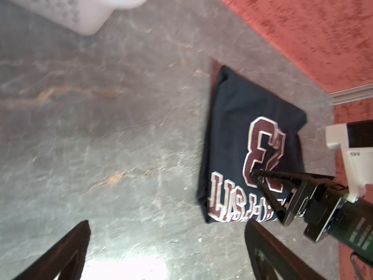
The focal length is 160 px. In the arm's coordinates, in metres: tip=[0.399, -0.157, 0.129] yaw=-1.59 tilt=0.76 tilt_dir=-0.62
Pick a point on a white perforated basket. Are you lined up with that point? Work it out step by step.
White perforated basket: at (90, 16)
Where the gripper would land, going straight down: (121, 195)
Error right in the image ≈ -0.048 m
Error up in the image ≈ 0.168 m
Image right, in the arm's axes = (cos(yaw), sin(yaw)) = (cos(-1.59), sin(-1.59)) = (-0.019, -1.000)
Image up, in the arm's axes = (-sin(yaw), cos(yaw)) = (1.000, -0.019)
Move = error right × image right + error up × image up = -0.048 × (-0.019, -1.000) + 0.168 × (1.000, -0.019) = (0.169, 0.045) m
Goal = tip + move = (0.399, -0.157) + (0.169, 0.045) = (0.568, -0.112) m
Length of the move = √(0.169² + 0.045²) = 0.175 m
Lined up (within 0.02 m)? 0.175 ≥ 0.02, so no
